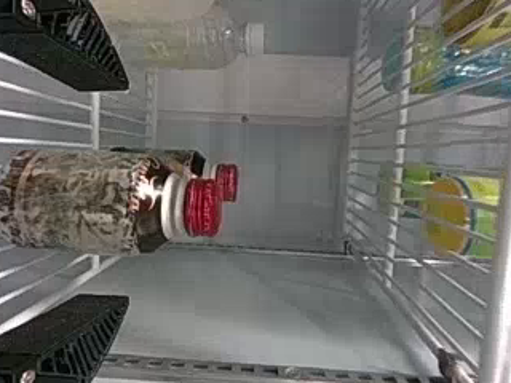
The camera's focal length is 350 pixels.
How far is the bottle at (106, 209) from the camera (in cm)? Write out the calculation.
True size ≈ 6.2 cm
Edge pixels: (104, 252), (109, 152)
Apparent size = sqrt((109 - 104)^2 + (252 - 152)^2) = 100 px
Distance from the camera = focal length * true size / apparent size = 350 * 6.2 / 100 = 21.7 cm
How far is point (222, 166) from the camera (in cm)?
34.4
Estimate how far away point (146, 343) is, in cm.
23.9
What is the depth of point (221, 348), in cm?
23.8
